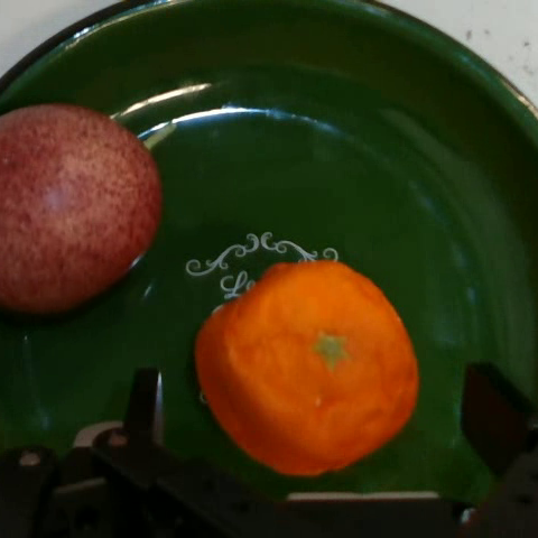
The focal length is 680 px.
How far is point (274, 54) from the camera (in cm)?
24.8
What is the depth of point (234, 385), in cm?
19.3
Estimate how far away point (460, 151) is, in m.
0.246
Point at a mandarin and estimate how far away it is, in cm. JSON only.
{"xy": [307, 363], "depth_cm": 18.5}
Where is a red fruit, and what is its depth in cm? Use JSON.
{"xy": [47, 206], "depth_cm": 18.1}
